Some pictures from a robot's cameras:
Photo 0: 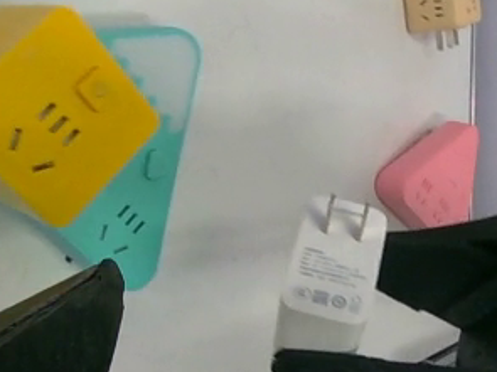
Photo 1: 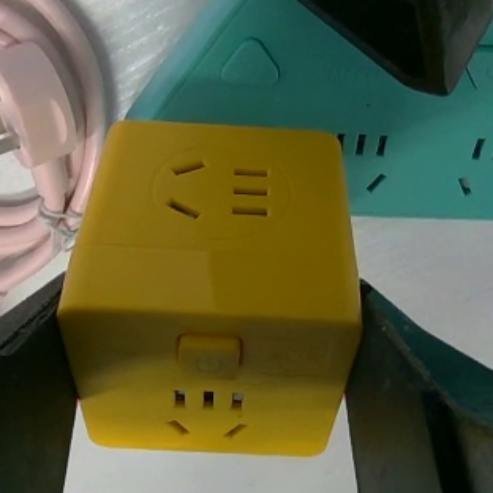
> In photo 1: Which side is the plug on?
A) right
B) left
B
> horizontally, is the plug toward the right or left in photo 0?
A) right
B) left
A
